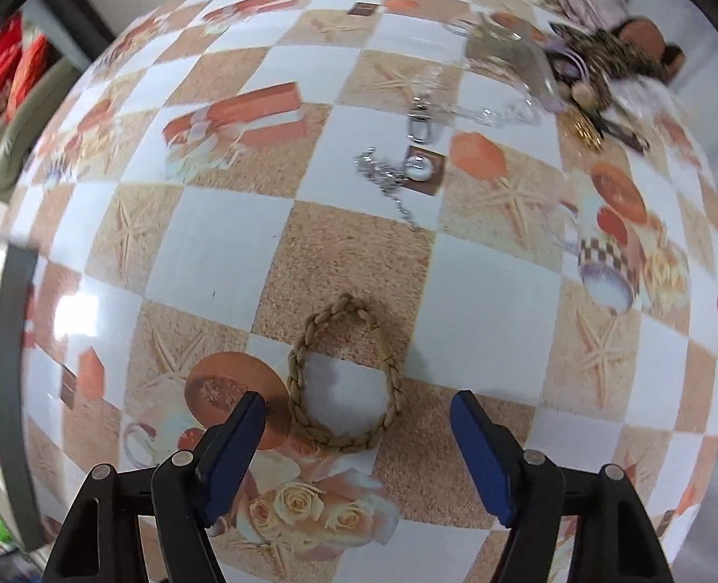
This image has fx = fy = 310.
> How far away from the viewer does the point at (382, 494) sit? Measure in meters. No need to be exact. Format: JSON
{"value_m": 0.11}
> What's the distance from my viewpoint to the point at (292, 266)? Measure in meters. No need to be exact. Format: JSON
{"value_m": 0.13}
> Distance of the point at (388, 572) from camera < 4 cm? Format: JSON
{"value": false}
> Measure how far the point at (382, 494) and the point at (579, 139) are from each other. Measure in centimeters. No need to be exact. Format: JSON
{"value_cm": 23}
